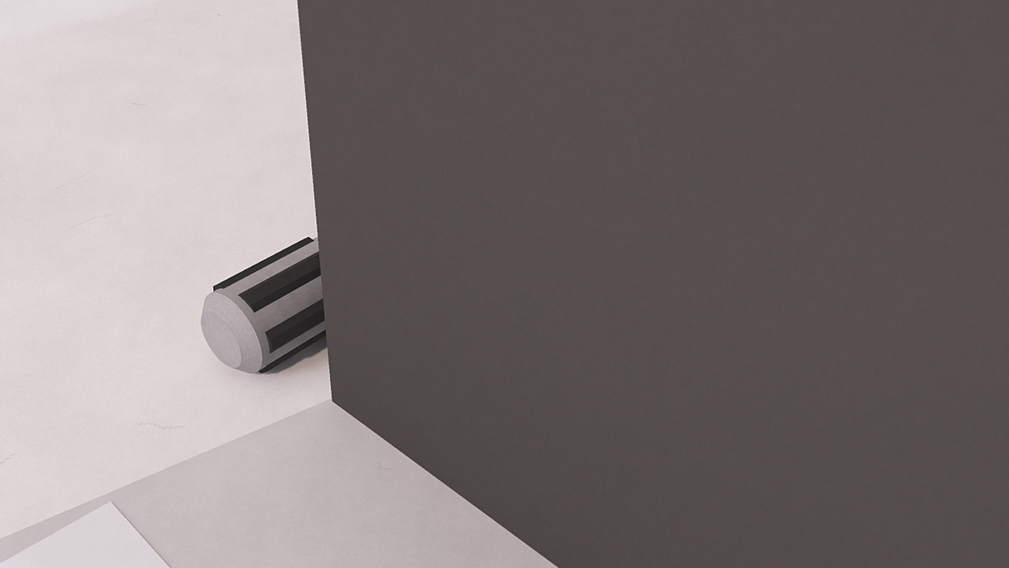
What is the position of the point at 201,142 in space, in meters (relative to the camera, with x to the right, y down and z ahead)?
(-0.093, -0.043, 0.301)

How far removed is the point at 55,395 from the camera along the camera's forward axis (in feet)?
0.68

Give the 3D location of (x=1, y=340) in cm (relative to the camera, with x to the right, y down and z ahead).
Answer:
(-11.3, 1.3, 22.1)

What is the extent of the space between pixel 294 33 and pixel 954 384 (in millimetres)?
316

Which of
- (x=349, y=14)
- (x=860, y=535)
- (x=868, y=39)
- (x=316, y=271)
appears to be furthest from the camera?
(x=316, y=271)

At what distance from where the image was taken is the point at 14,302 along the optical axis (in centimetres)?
23.3

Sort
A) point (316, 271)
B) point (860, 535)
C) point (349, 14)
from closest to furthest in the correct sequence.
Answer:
point (860, 535)
point (349, 14)
point (316, 271)

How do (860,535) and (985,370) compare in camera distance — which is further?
(860,535)

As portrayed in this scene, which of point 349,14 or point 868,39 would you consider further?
point 349,14

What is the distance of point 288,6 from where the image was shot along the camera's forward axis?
39.7 centimetres

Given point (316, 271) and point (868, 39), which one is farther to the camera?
point (316, 271)

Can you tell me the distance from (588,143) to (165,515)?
0.11 metres

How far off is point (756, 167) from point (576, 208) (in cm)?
2.9

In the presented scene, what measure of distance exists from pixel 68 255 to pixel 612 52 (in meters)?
0.18

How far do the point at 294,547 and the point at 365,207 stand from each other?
0.06 meters

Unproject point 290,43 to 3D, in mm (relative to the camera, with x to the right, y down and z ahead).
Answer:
(-80, -90, 366)

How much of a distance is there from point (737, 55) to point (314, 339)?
13.8cm

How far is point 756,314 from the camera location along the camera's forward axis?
11.9cm

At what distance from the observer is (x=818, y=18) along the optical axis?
0.322 feet

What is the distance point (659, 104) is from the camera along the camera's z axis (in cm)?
11.6

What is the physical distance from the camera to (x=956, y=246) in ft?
0.32

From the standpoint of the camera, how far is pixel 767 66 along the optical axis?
104mm

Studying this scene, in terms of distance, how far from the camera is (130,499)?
18.2cm
